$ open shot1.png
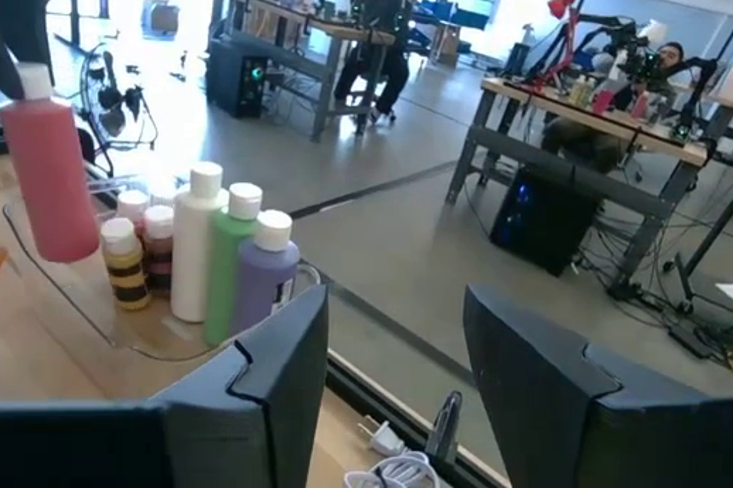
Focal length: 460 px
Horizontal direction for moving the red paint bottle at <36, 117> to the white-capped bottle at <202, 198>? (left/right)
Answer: Right.
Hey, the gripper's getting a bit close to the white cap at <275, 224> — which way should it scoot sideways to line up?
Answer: Left.
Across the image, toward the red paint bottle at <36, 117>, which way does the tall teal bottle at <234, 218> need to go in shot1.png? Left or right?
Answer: Left.
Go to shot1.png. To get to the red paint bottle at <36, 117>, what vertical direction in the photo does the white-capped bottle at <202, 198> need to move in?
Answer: Up.
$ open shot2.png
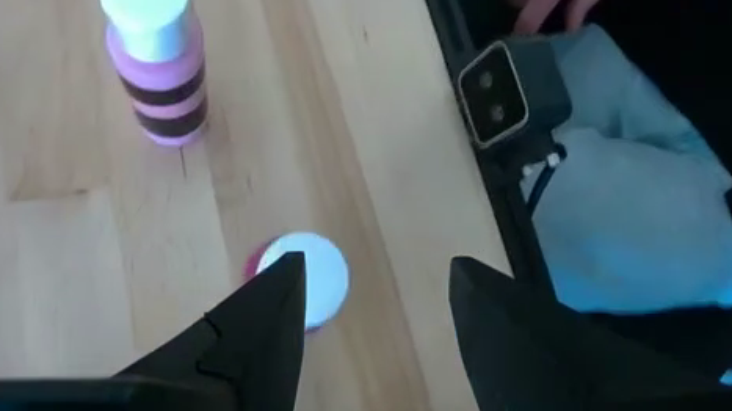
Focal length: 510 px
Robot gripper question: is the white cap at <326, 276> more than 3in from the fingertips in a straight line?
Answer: No.
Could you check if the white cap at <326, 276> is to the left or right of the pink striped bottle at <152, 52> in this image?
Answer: Right.
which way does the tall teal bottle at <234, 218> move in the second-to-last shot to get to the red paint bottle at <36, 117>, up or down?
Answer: Up.
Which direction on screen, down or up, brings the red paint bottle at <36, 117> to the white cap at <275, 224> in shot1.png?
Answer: Down.
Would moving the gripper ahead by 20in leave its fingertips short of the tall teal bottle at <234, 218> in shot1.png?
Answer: No.
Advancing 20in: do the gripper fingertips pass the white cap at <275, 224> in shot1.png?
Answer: Yes.
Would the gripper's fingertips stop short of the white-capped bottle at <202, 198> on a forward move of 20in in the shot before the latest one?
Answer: No.
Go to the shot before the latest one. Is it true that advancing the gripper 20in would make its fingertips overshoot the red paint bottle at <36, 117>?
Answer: Yes.
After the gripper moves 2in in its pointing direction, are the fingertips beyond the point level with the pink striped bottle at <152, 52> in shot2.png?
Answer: No.
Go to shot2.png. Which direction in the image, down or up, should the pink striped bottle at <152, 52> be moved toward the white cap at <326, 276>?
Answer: Down.
